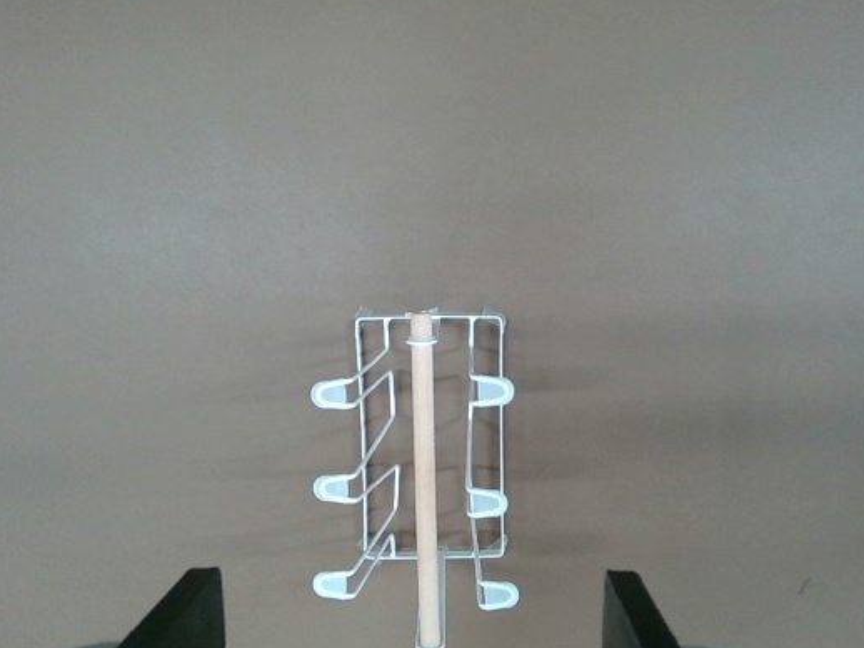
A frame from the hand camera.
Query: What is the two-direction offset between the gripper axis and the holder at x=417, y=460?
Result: left 1.4 cm, down 2.4 cm
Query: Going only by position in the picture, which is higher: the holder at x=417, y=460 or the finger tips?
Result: the holder at x=417, y=460
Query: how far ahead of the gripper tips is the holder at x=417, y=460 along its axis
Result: ~26.3 cm
